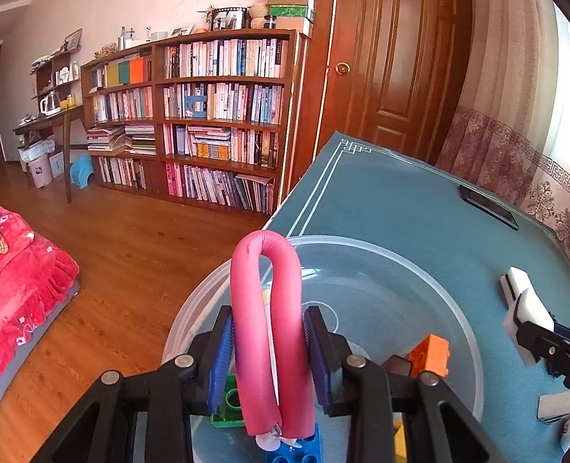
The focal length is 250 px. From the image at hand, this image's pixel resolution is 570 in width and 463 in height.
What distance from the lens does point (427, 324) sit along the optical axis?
0.181m

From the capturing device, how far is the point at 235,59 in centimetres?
105.0

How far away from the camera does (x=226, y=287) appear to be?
16.8cm

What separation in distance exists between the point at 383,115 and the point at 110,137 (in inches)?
68.44

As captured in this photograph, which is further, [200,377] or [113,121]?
[113,121]

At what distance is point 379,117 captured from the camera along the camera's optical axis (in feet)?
3.801

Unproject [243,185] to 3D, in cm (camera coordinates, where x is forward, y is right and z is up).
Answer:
(144.4, -24.2, 27.1)

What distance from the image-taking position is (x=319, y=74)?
112.5cm

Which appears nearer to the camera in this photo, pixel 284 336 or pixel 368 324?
pixel 284 336

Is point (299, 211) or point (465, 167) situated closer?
point (299, 211)

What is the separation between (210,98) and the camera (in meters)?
1.193

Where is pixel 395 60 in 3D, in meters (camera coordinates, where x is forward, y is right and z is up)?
(0.965, 0.568, 0.870)

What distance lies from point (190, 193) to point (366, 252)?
60.72 inches

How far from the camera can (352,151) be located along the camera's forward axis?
512 mm

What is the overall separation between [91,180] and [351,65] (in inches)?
87.20

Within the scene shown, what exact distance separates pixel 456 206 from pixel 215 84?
1255 mm

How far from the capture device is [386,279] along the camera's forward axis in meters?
0.209

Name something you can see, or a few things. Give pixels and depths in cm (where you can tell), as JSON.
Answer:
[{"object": "bent pink foam tube", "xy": [265, 321], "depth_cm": 10.6}, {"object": "clear plastic bowl", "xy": [429, 280]}]
